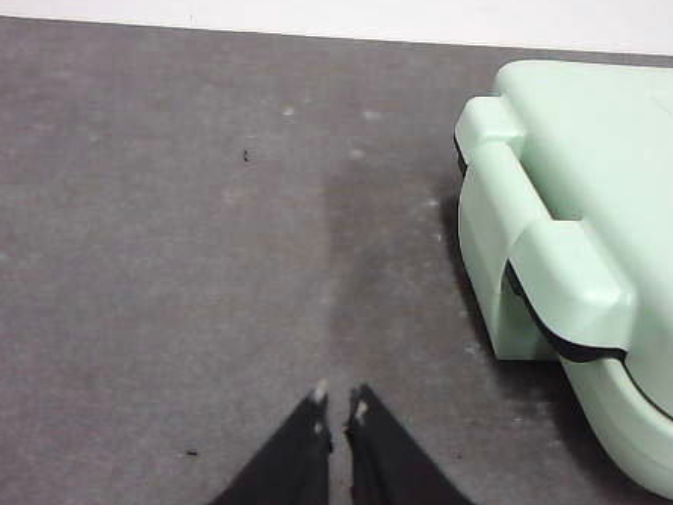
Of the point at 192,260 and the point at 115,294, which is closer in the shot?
the point at 115,294

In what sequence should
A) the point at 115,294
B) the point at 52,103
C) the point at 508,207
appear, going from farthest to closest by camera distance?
the point at 52,103 → the point at 115,294 → the point at 508,207

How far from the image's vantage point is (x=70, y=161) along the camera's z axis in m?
0.435

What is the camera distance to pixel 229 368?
29.4cm

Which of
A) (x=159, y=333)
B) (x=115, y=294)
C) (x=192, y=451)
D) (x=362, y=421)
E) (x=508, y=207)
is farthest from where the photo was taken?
(x=115, y=294)

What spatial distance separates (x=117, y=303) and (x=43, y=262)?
5.2 centimetres

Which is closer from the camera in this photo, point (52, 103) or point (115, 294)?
point (115, 294)

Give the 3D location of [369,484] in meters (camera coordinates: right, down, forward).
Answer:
(0.005, 0.031, 0.093)

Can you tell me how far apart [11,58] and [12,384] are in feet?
1.309

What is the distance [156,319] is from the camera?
316mm

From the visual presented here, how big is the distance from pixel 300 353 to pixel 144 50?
417 millimetres

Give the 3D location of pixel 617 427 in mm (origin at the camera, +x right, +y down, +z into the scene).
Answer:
(93, 58, 228)

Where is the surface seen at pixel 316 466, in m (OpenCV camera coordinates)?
(-0.003, 0.030, 0.098)

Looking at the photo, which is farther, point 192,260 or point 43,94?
point 43,94

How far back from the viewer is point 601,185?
0.879 feet

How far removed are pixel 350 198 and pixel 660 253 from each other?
218 mm

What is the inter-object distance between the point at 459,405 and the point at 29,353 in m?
0.182

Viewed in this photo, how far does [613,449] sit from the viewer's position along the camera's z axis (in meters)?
0.235

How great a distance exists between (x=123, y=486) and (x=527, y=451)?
0.151 metres

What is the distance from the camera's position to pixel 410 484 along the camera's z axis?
3.39 inches

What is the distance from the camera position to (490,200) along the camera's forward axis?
0.991ft

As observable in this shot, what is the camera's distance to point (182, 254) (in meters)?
0.359

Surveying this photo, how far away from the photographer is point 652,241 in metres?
0.235
